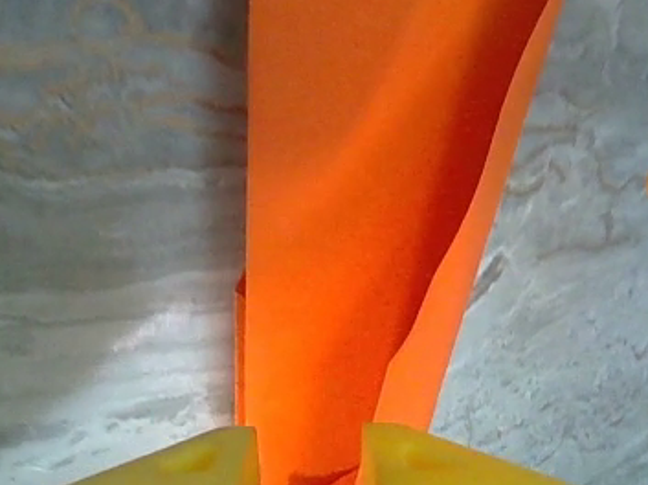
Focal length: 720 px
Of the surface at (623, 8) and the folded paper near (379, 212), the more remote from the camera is the surface at (623, 8).
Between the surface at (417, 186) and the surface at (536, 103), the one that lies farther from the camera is the surface at (536, 103).
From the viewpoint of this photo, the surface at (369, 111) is 12.2 centimetres away.
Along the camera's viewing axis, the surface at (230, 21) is 10.3 centimetres out.
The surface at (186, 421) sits 11.8 centimetres from the camera.
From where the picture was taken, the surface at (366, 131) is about 12.3 centimetres away.
